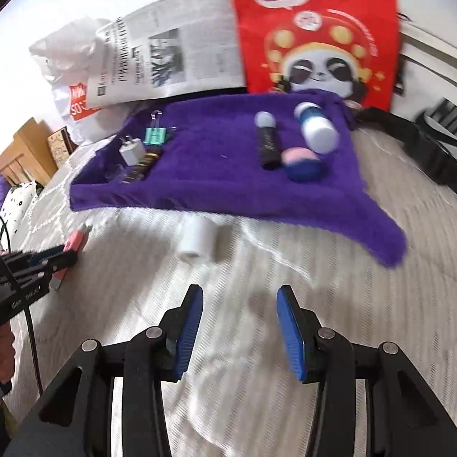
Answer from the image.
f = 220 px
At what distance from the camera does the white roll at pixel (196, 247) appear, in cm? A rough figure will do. 16 cm
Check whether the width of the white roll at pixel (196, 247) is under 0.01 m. No
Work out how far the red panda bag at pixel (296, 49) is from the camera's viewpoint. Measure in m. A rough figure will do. 0.22 m
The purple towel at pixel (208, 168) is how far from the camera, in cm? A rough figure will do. 24 cm
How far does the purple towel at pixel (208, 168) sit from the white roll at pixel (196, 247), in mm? 119 mm
